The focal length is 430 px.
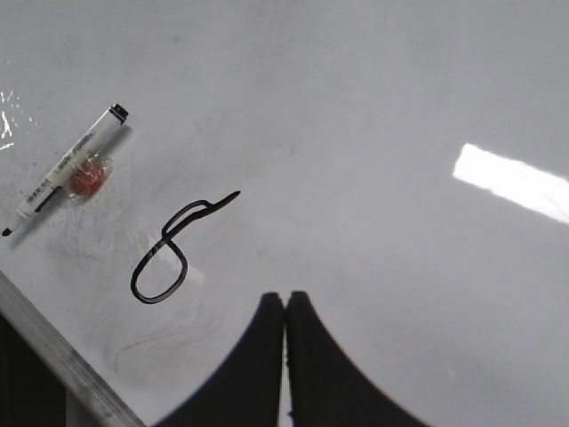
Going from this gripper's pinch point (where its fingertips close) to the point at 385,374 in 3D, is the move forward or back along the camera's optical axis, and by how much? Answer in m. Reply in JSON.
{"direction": "forward", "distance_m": 0.135}

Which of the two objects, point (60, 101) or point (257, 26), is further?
point (60, 101)

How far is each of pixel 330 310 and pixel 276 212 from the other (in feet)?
0.255

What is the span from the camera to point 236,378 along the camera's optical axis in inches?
2.93

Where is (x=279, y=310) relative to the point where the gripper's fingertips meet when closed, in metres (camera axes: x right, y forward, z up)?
(-0.003, -0.017, 0.007)

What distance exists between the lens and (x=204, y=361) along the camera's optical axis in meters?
0.285

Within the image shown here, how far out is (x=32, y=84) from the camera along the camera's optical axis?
0.427 metres

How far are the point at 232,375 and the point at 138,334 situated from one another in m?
0.255

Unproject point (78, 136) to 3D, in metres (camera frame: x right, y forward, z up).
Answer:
(-0.185, 0.387, 0.060)

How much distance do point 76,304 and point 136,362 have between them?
7.0cm

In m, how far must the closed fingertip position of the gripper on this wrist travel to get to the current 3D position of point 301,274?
0.169

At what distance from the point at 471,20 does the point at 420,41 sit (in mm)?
37

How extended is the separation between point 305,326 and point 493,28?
29.2cm

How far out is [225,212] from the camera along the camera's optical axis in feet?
1.045

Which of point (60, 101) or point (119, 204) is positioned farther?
point (60, 101)

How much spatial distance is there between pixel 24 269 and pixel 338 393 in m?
0.360

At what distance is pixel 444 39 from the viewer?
31.1 cm

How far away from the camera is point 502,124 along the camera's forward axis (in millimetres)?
279

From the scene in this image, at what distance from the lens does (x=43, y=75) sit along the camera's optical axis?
1.402 ft

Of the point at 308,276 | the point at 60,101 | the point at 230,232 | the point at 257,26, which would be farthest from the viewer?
the point at 60,101

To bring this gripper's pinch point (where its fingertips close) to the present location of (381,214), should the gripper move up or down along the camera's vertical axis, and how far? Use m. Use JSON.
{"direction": "up", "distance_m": 0.025}

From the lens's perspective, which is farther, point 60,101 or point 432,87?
point 60,101

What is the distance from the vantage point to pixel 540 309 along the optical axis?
0.787 ft

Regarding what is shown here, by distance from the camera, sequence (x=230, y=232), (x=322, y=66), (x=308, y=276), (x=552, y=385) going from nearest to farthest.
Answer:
(x=552, y=385), (x=308, y=276), (x=230, y=232), (x=322, y=66)

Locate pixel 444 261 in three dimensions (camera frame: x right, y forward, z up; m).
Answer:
(0.094, 0.263, -0.035)

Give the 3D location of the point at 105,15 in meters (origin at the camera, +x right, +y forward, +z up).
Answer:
(-0.178, 0.429, 0.184)

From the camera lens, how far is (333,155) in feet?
1.010
